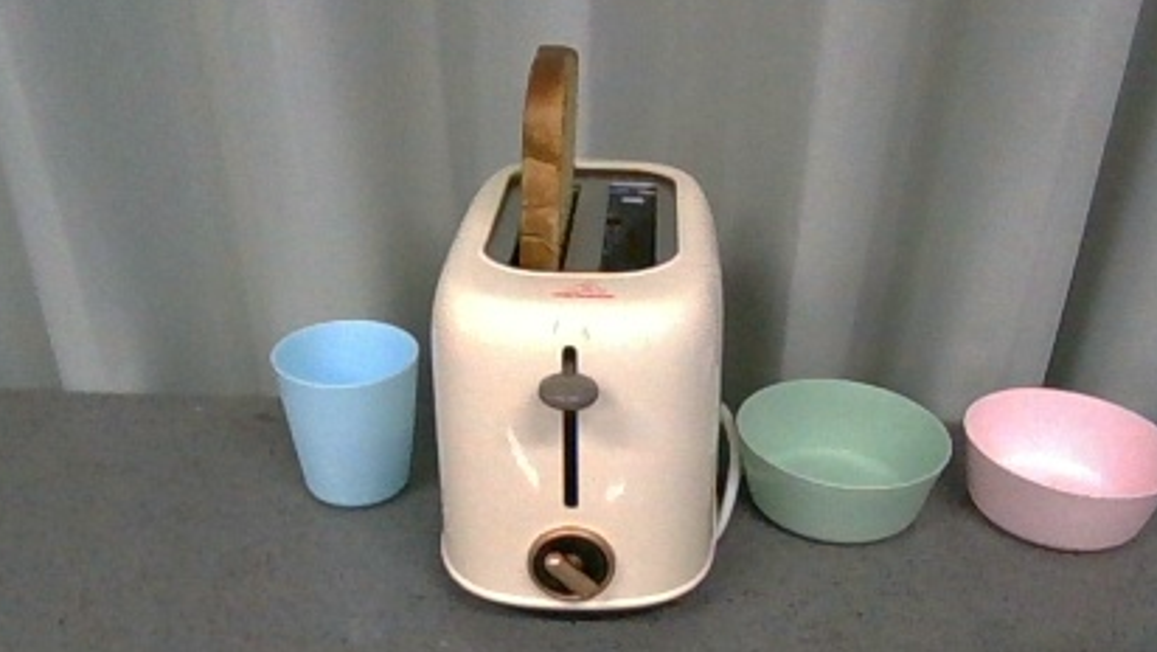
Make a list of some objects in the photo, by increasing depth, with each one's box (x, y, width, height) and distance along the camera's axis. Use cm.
cream toaster: [432, 160, 307, 453]; 47.1 cm
brown bread slice: [520, 45, 58, 225]; 48.0 cm
light blue cup: [270, 320, 148, 186]; 59.6 cm
green bowl: [736, 379, 216, 163]; 67.4 cm

